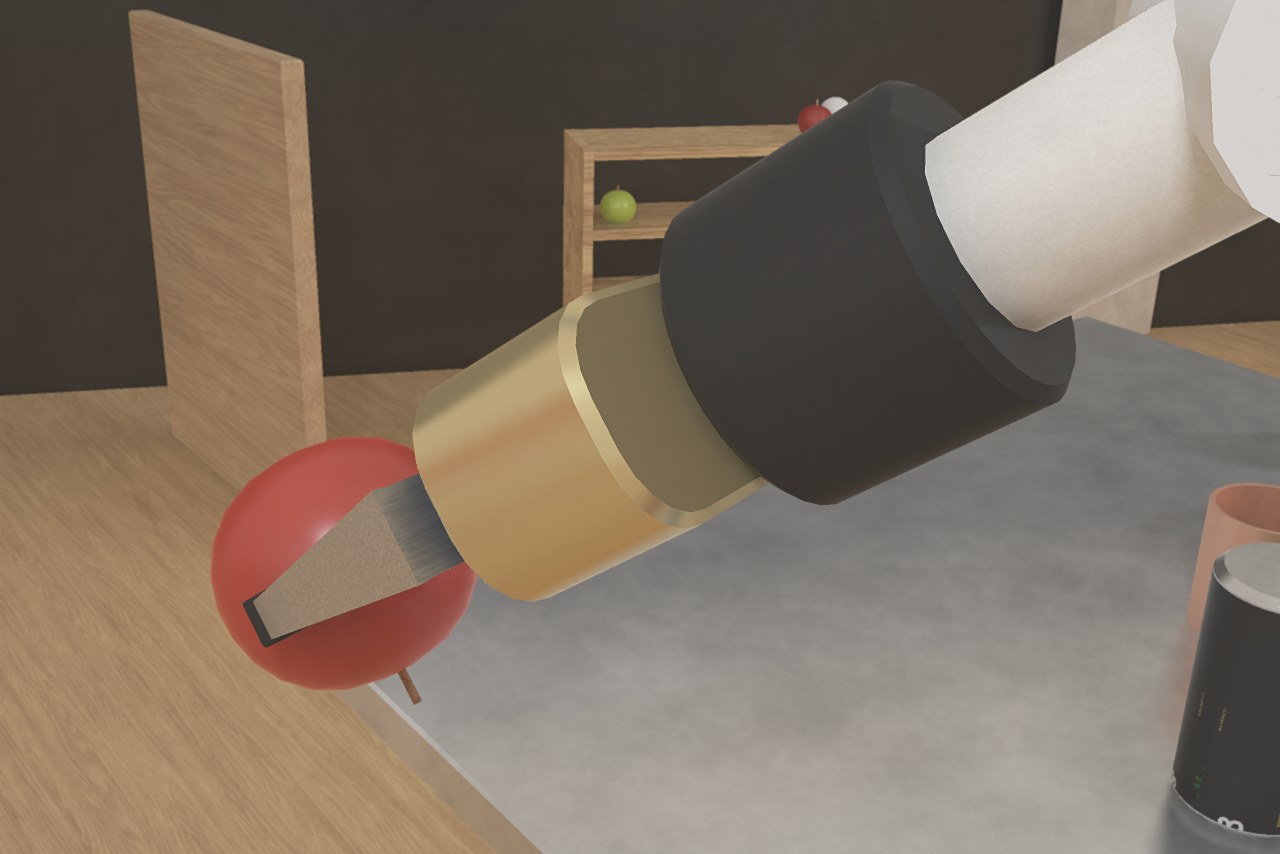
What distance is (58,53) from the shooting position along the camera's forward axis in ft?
9.77

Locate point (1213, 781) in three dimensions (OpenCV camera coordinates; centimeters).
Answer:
(26.2, 16.2, 67.1)

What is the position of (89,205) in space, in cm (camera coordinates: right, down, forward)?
(-116.4, -46.8, 310.6)

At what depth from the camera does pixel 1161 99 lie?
253mm

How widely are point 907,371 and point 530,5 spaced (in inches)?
119.53

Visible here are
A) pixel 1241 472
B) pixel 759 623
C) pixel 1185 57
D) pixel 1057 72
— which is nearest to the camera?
pixel 1185 57

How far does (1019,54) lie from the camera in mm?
3472

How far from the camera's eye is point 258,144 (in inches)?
92.88

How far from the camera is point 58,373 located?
322.6cm

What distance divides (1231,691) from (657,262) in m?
2.86

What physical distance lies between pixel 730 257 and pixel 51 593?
237.5 cm

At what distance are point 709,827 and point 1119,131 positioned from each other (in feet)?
1.56

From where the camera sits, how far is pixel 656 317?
30.1 centimetres

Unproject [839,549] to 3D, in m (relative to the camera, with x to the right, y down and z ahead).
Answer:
(0.126, 0.077, 0.927)

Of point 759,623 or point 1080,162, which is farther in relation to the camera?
point 759,623

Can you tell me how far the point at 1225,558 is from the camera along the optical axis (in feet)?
2.17

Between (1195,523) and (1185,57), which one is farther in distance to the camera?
(1195,523)

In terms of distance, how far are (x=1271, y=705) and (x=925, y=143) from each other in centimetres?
45.3

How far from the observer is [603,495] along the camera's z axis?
273 mm

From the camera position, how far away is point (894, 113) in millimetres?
283

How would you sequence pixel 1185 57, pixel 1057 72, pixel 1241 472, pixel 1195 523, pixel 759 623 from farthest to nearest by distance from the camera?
1. pixel 1241 472
2. pixel 1195 523
3. pixel 759 623
4. pixel 1057 72
5. pixel 1185 57

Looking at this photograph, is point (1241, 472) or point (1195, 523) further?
point (1241, 472)

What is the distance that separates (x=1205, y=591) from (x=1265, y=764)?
0.19 meters
